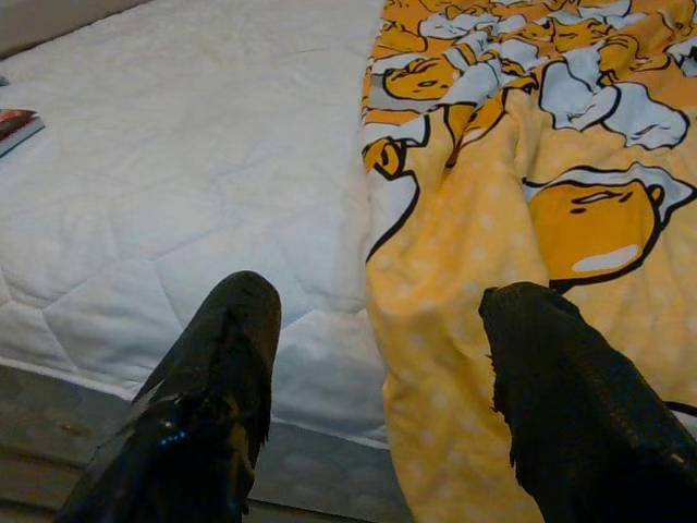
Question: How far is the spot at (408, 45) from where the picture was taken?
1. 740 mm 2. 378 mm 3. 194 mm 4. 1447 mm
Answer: 1

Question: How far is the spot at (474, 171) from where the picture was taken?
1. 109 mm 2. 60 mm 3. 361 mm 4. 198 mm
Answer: 3

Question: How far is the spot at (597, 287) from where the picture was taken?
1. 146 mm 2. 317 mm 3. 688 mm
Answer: 2

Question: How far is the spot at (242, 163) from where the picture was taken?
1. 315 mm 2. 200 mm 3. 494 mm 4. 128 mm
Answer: 3

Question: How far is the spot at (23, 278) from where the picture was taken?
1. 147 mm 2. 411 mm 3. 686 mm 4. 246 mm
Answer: 2

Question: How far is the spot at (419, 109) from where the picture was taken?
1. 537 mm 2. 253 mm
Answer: 1

